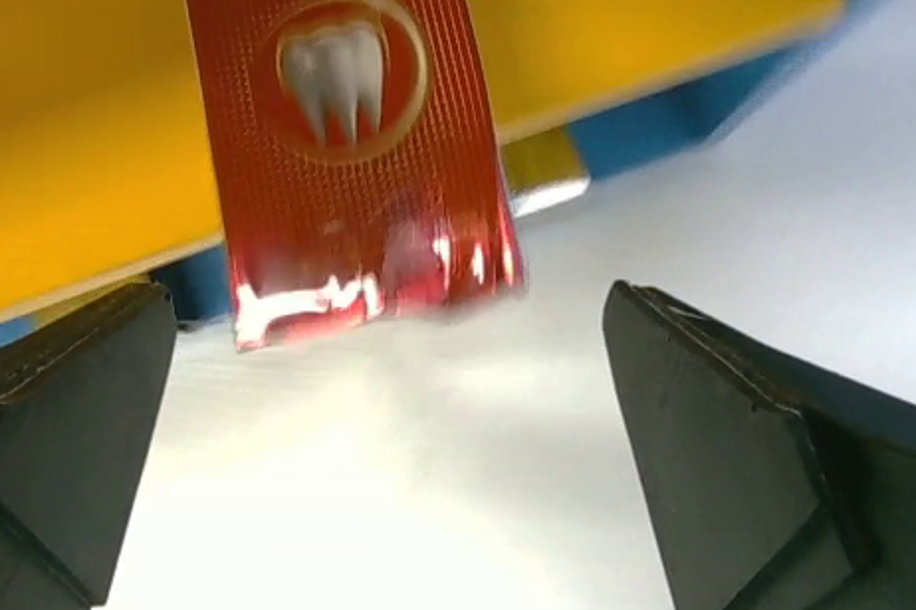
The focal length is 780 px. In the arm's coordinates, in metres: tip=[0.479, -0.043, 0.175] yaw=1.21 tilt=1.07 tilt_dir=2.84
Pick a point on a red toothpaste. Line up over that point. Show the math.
Red toothpaste: at (351, 135)
Going straight down, the gripper lands at: (375, 291)
Offset right in the picture ≈ -0.003 m
Offset up in the picture ≈ 0.028 m
Picture right, in the arm's axes = (cos(yaw), sin(yaw)) = (cos(1.21), sin(1.21)) = (0.353, 0.936)
Picture up, in the arm's axes = (-sin(yaw), cos(yaw)) = (-0.936, 0.353)
Move = offset right * picture right + offset up * picture up = -0.003 * (0.353, 0.936) + 0.028 * (-0.936, 0.353) = (-0.027, 0.007) m
Target = tip + move = (0.479, -0.043) + (-0.027, 0.007) = (0.452, -0.036) m
Distance to move = sqrt((-0.027)^2 + 0.007^2) = 0.028 m
Already lined up (within 0.02 m)? 0.028 >= 0.02, so no
